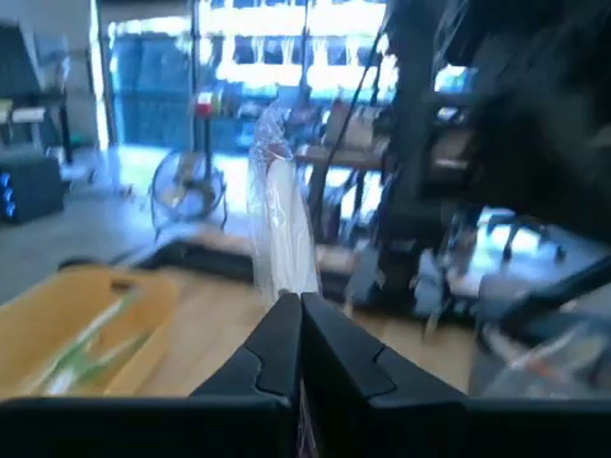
- Determine whether the wrapped brush at column 281, row 218 is positioned at a distance of less than 90 mm from the camera. True or false?
- false
- Estimate the distance between the camera and the spot at pixel column 121, row 96. (in mm)
- I'd estimate 4811 mm.
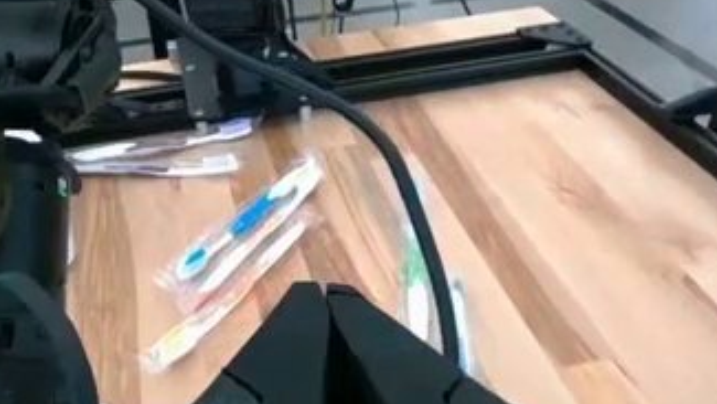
- Determine whether the loose toothbrushes at column 245, row 232 is positioned at a distance of less than 700 mm from the camera. True or false?
- true
- Estimate the distance between the camera and the spot at pixel column 645, row 268. (in mm)
- I'd estimate 560 mm.
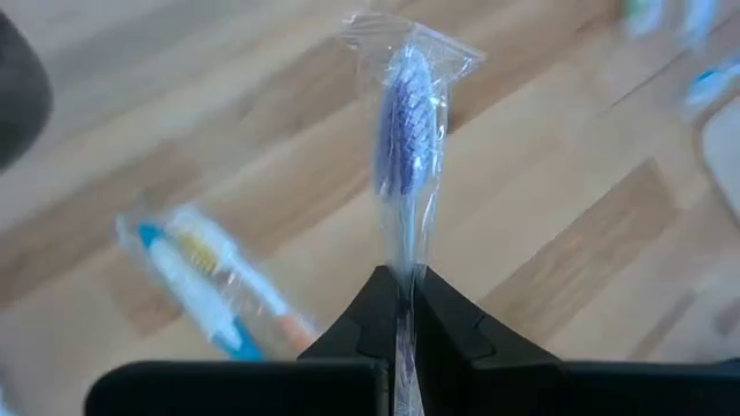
- Determine whether the wrapped toothbrush at column 407, row 128 is positioned at a distance of less than 200 mm from the camera. True or false?
- true
- Estimate the distance between the camera and the spot at pixel column 125, row 283. (in mm)
- I'd estimate 164 mm.
